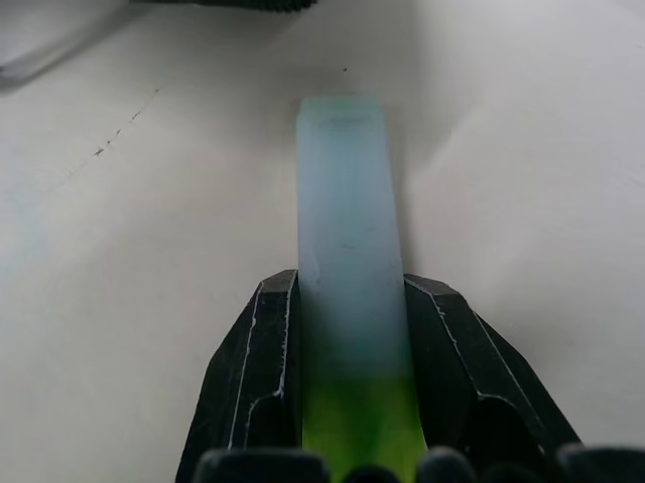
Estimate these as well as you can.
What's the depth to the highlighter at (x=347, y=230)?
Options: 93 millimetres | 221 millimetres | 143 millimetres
93 millimetres
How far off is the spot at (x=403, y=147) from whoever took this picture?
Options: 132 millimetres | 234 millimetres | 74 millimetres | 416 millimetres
132 millimetres
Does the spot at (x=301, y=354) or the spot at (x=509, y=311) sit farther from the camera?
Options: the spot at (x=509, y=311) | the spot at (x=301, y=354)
the spot at (x=509, y=311)
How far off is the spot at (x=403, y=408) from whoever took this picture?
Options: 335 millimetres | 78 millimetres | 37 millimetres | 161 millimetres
78 millimetres
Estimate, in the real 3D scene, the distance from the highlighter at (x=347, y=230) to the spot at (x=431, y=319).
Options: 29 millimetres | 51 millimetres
29 millimetres
